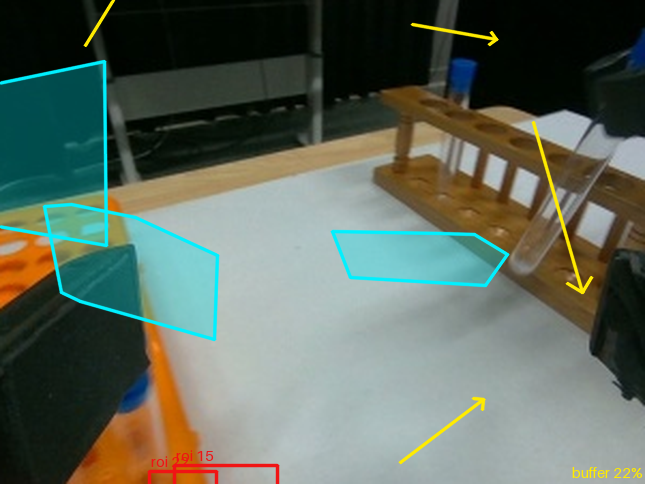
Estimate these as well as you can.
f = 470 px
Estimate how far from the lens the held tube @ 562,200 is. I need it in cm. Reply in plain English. Close to 19.9cm.
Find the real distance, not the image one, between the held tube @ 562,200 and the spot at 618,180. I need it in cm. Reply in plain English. The distance is about 9.2cm.
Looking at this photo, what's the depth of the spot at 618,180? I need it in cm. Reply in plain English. Roughly 26.2cm from the viewpoint.
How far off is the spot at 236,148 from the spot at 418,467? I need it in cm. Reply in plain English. About 190.1cm, straight-line.
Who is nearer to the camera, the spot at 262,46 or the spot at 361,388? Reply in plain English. The nearer one is the spot at 361,388.
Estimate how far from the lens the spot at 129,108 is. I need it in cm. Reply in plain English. The spot at 129,108 sits about 160.3cm away.
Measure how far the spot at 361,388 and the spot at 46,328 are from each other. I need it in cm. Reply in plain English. ~20.4cm
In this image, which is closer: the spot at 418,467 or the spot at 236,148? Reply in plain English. the spot at 418,467
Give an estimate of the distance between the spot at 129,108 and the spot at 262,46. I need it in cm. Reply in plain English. About 68.2cm.
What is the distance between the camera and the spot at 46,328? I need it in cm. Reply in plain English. Roughly 6.1cm.
